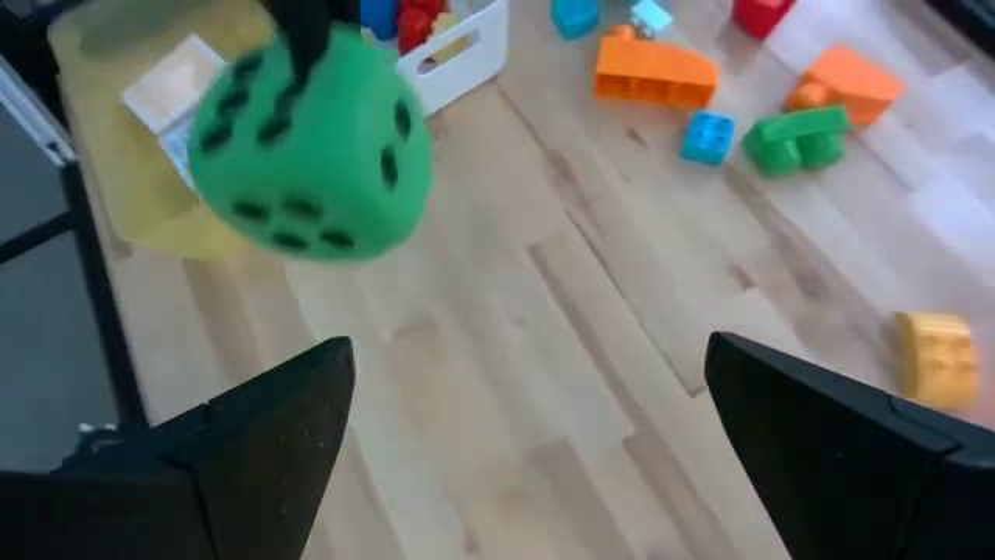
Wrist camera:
**To grab the blue block near [712, 126] from the side while staying clear of the small yellow block near [941, 363], approach from its left or right side, camera's view?**
left

**If this photo were printed on thin paper and viewed from the back against a light, which side would the small yellow block near [941, 363] be on, left or right?**
left

**Gripper shoves the blue block near [712, 126] sideways, camera view: which way does it go, left or right?**
right

